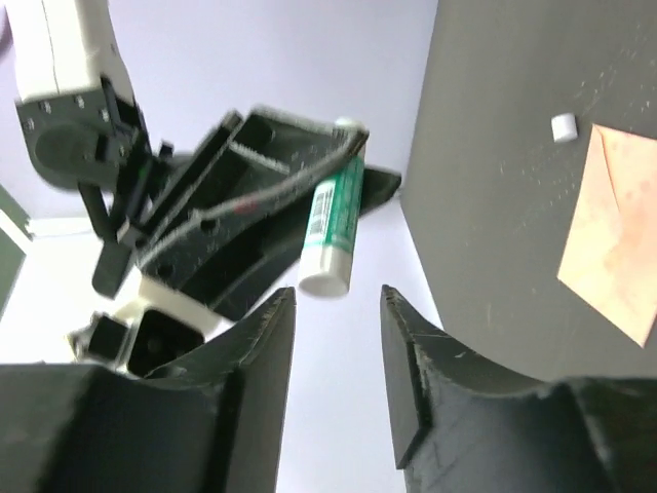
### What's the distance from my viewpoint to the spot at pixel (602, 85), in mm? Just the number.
345

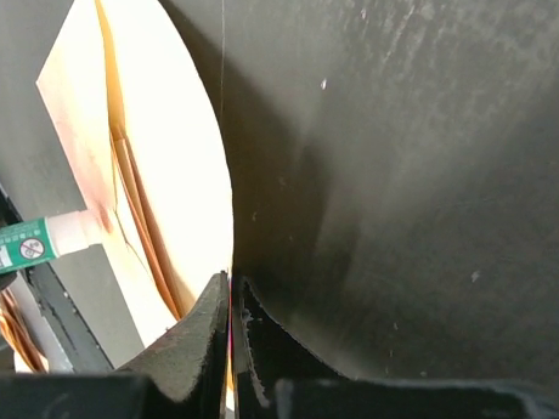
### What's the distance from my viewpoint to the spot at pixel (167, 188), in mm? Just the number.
168

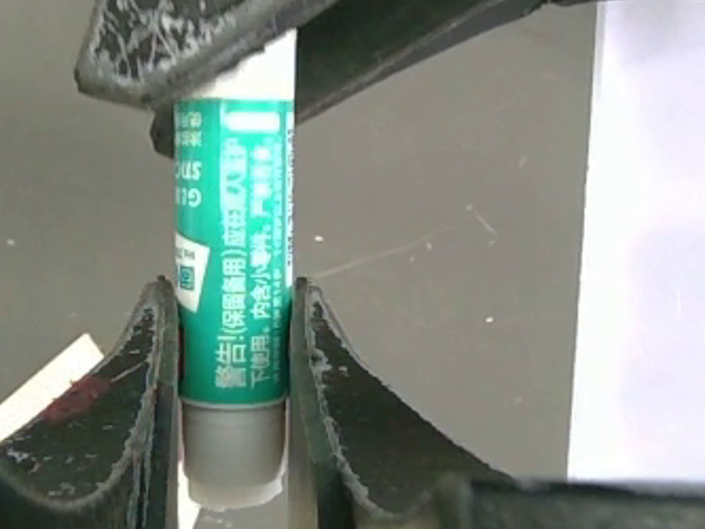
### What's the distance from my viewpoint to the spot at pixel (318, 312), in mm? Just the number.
130

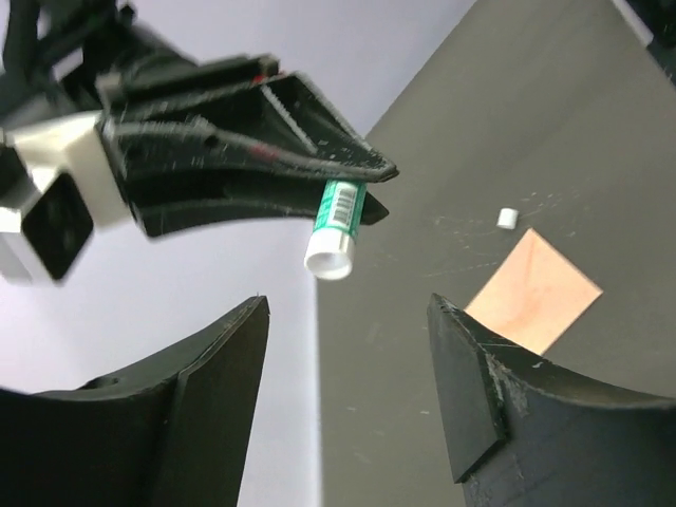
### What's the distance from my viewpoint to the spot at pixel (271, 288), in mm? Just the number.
925

